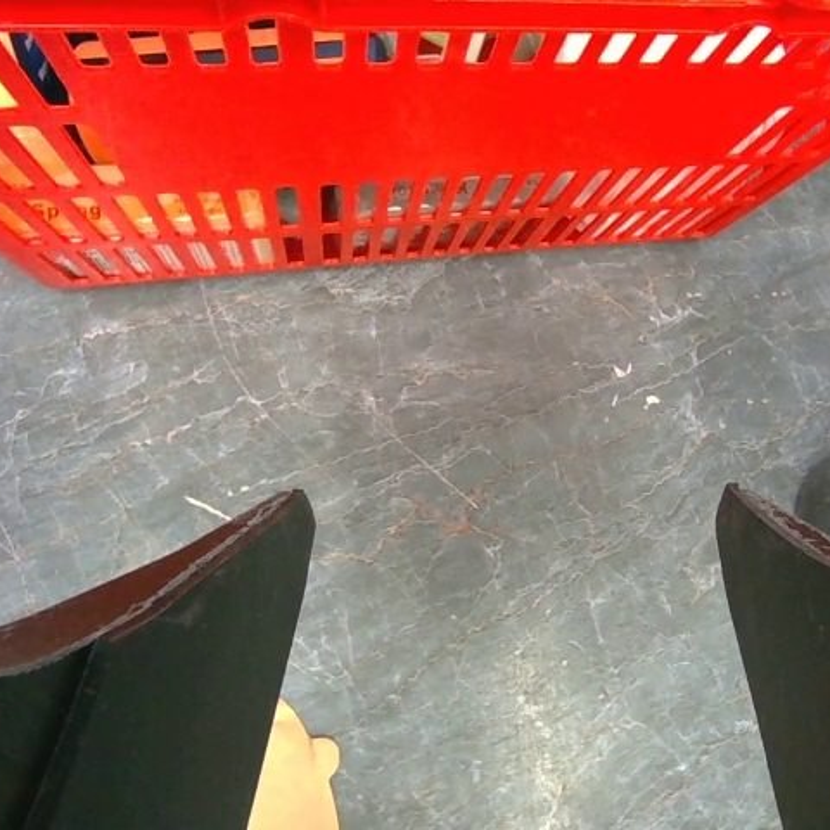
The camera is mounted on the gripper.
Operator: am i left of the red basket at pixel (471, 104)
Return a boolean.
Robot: False
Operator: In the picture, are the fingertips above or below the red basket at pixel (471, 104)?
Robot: Below
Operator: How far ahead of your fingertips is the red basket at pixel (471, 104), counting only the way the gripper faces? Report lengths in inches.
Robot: Around 6.8 in
